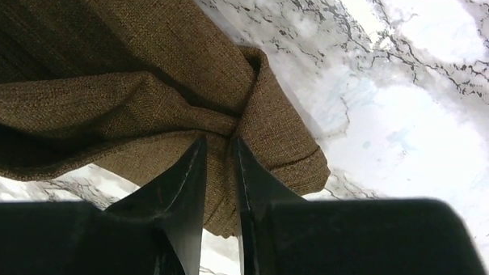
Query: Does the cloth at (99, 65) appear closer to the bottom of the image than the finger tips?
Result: No.
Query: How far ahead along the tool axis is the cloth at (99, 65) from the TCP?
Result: 2.8 centimetres.
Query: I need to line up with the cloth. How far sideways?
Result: Just about 5.5 centimetres left.
